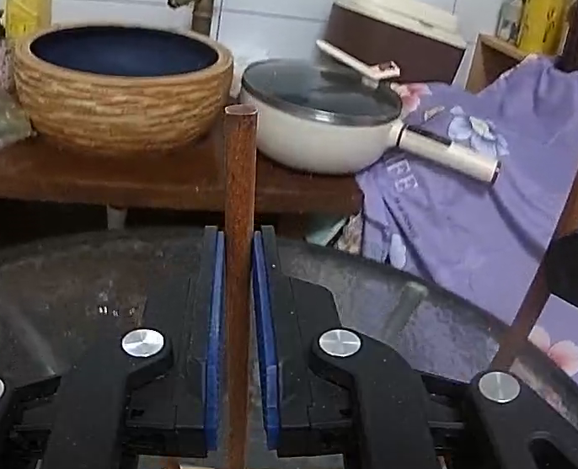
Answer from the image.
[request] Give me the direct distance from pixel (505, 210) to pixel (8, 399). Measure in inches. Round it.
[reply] I'd say 33 inches.
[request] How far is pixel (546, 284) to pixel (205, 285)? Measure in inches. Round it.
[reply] About 3 inches apart.
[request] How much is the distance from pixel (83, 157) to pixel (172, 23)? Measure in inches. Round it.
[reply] Looks like 17 inches.
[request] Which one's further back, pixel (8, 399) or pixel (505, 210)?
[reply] My answer is pixel (505, 210).
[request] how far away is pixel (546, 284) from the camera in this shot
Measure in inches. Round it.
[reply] 5 inches.
